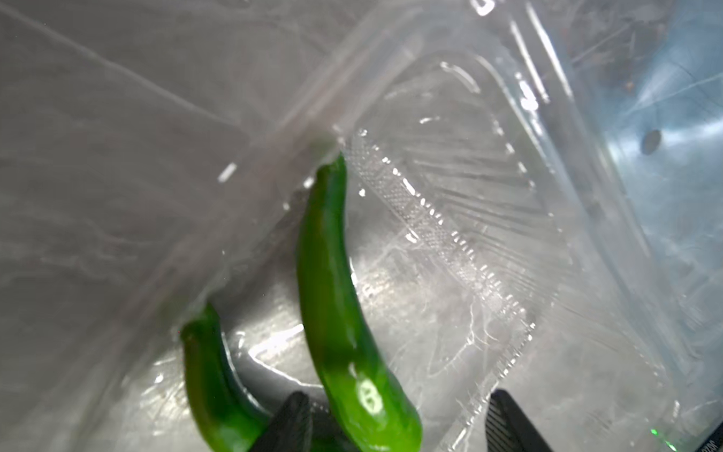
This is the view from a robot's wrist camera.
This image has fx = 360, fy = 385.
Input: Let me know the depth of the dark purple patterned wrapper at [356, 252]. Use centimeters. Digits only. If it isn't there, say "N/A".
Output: N/A
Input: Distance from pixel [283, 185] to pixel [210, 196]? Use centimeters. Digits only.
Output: 2.0
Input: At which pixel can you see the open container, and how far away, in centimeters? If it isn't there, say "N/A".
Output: [483, 236], 14.7 centimeters
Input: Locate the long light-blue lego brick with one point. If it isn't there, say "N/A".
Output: N/A
